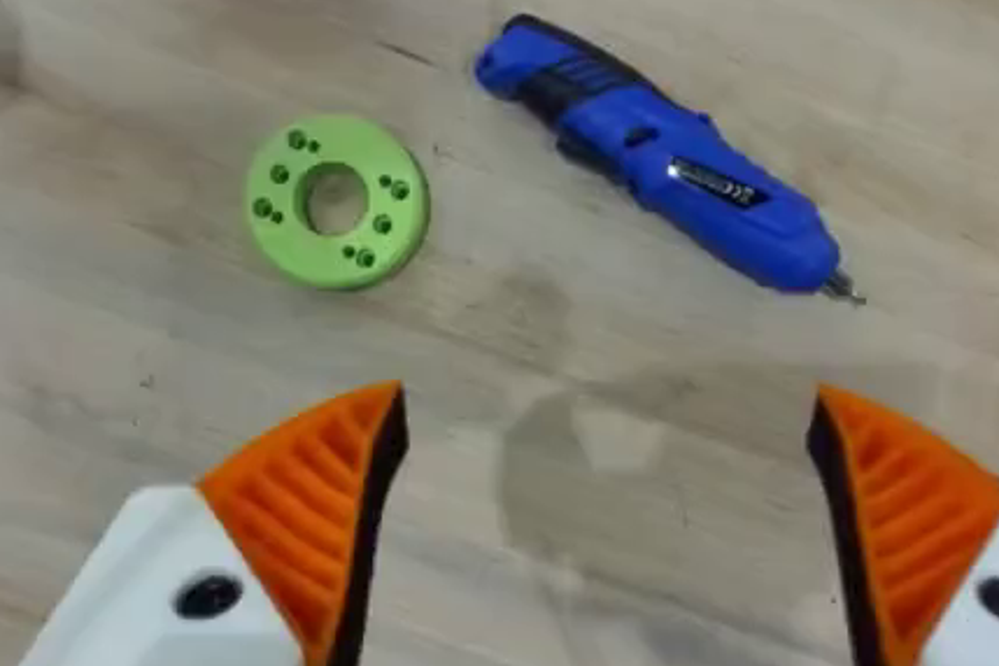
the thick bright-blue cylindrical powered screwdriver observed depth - 40.7 cm
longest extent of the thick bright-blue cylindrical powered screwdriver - 21.8 cm
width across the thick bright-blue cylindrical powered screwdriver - 5.2 cm
